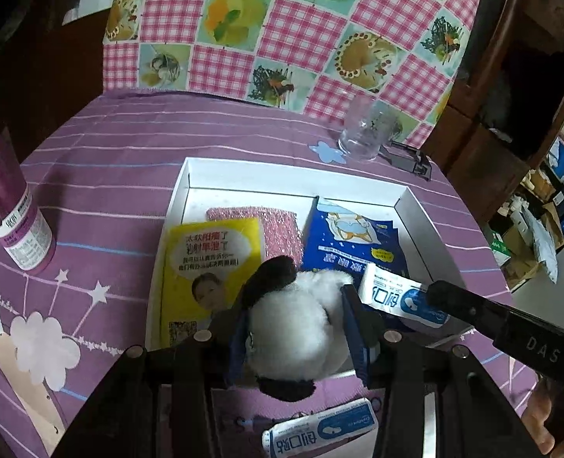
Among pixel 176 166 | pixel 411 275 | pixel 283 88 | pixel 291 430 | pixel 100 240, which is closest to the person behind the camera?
pixel 291 430

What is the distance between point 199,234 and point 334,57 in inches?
15.33

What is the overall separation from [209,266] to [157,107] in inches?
15.58

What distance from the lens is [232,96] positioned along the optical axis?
425 mm

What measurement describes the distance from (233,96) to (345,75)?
224 mm

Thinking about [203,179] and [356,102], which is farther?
[356,102]

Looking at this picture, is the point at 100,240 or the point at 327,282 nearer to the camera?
the point at 327,282

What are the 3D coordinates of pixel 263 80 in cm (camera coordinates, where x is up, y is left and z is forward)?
(28.7, 4.0, 39.7)

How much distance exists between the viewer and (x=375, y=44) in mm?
298

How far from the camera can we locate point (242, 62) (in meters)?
0.36

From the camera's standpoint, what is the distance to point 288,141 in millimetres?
361

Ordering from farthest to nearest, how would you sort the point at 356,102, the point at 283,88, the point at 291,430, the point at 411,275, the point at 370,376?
the point at 283,88, the point at 356,102, the point at 411,275, the point at 291,430, the point at 370,376

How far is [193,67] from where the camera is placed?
1.209 feet

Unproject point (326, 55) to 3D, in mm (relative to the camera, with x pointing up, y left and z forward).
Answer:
(309, -73, 336)

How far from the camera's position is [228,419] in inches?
4.55

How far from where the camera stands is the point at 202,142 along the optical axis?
31.2 cm

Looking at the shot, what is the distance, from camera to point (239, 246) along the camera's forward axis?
0.14 meters

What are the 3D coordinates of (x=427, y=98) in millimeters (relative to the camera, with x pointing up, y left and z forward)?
(274, -298, 373)

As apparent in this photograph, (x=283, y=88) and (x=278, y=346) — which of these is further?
(x=283, y=88)

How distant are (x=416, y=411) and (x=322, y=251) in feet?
0.54

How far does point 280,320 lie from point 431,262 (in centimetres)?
21.8

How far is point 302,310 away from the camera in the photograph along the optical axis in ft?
0.32
